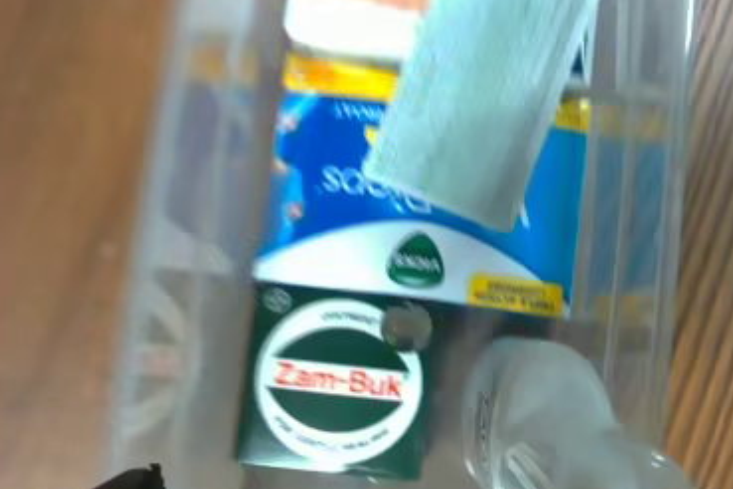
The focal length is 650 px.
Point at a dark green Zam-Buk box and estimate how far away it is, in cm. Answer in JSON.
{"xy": [344, 344], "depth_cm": 23.3}
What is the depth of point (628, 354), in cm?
26.9
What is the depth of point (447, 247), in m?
0.23
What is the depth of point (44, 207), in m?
0.27
